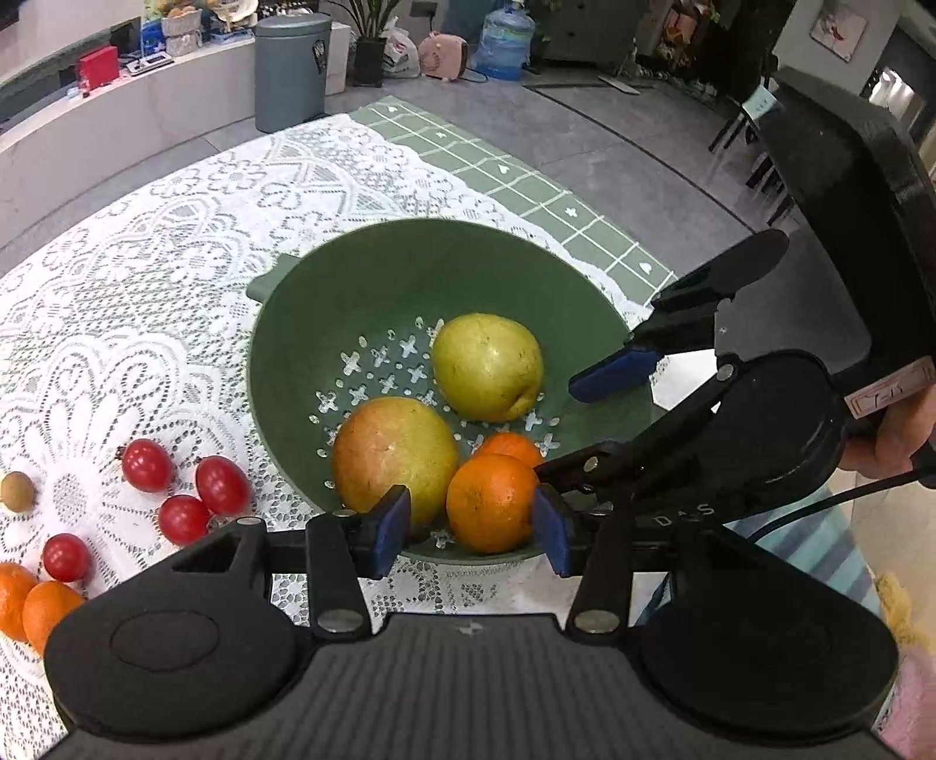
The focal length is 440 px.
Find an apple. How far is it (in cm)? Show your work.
Location: (485, 357)
Edges: (431, 362), (543, 373)
Size in pixels = sqrt((543 - 431)^2 + (373 - 362)^2) = 113 px
Real size ≈ 6.3 cm
Depth = focal length * real size / size in pixels = 440 * 6.3 / 113 = 24.5 cm
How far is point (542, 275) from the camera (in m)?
0.262
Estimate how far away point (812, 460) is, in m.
0.082
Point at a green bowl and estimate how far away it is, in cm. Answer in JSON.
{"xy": [349, 320], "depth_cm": 26.1}
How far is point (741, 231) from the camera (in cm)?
155.3
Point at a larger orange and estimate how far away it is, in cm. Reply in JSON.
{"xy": [489, 505], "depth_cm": 17.5}
